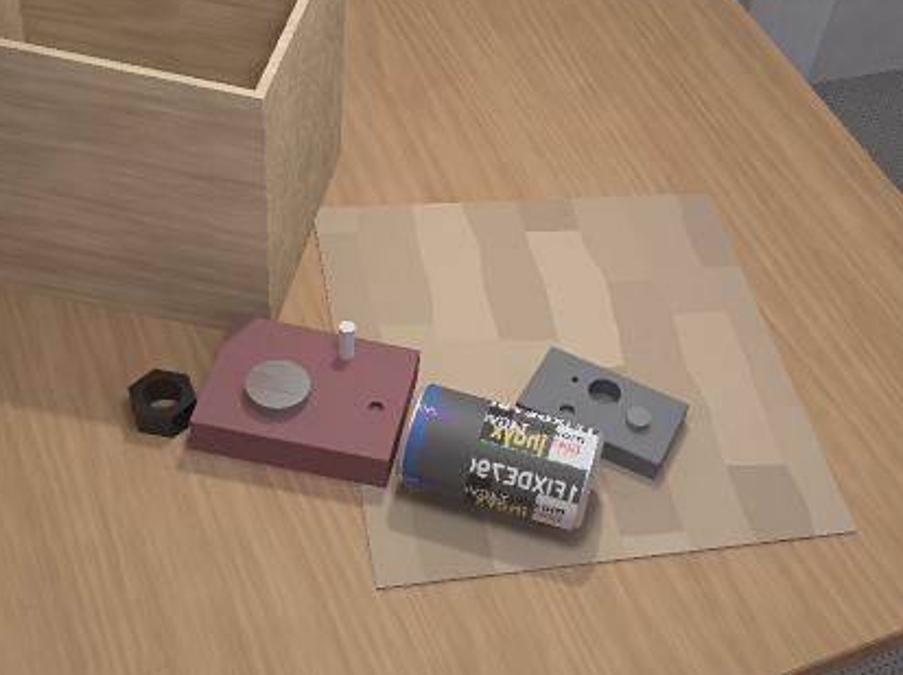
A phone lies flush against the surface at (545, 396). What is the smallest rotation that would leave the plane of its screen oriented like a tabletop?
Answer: 0°
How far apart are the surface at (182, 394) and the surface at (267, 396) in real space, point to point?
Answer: 6 centimetres
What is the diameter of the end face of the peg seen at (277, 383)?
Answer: 4 centimetres
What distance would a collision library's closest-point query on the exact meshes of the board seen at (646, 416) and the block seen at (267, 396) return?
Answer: 7 centimetres
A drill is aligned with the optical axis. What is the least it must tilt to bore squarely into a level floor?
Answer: 43°
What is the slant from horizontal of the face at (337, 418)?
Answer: 0°
